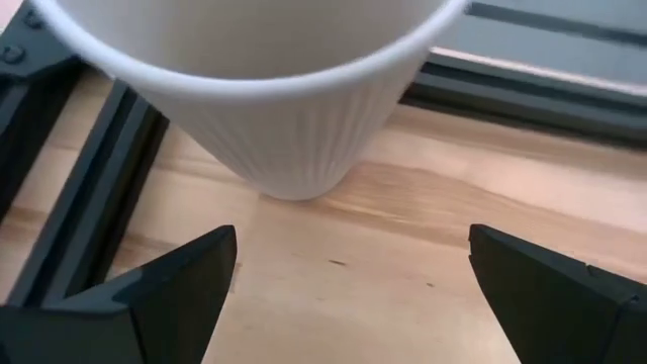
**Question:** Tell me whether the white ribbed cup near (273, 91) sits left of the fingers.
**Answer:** yes

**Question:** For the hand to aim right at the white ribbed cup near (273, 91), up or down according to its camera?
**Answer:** up

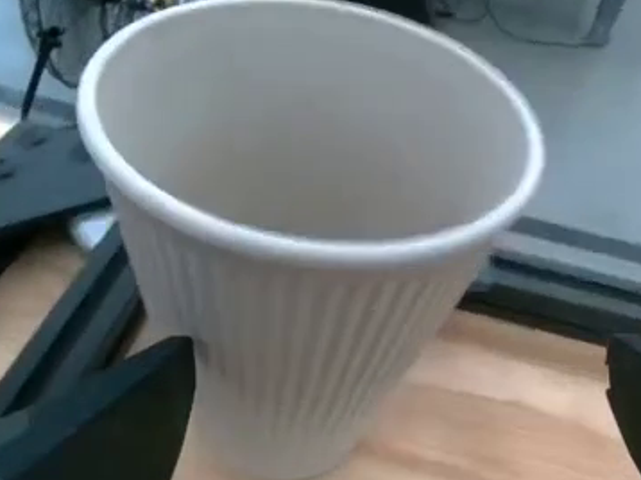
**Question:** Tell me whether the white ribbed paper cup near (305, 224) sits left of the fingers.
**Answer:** yes

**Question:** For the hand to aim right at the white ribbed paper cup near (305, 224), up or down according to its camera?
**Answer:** up

